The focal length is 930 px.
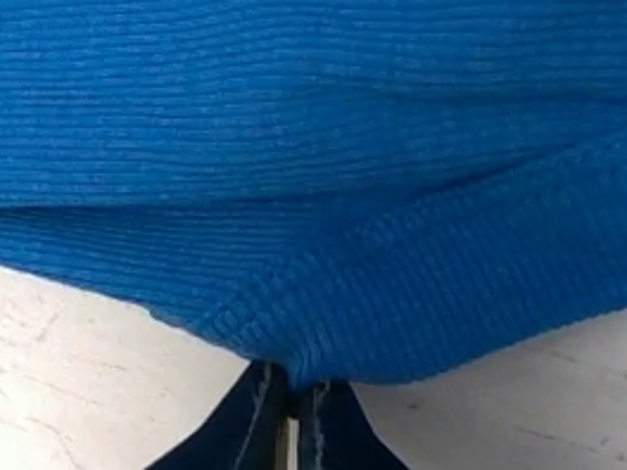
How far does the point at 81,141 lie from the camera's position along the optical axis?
0.453ft

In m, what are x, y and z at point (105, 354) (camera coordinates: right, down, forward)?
(-0.037, 0.021, 0.164)

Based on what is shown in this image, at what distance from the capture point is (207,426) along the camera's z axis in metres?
0.110

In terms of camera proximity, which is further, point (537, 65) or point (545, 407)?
point (545, 407)

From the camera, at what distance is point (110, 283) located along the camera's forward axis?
0.150 m

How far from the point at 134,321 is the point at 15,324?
0.026 m

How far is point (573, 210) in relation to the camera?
0.394 feet

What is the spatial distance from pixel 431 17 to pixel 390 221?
1.16 inches

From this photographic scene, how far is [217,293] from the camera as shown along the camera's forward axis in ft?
0.471

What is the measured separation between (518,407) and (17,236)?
0.085m

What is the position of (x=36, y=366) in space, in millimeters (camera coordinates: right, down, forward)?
(-51, 24, 172)

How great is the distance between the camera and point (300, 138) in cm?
12.7

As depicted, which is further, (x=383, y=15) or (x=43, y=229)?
(x=43, y=229)

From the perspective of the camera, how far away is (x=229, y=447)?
0.104 m

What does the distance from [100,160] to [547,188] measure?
64mm

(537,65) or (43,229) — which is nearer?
(537,65)

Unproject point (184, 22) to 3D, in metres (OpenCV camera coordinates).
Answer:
(-0.018, -0.029, 0.129)

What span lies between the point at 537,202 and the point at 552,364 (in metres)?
0.026

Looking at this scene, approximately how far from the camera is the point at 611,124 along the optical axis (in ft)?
0.381

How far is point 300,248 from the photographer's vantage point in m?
0.138
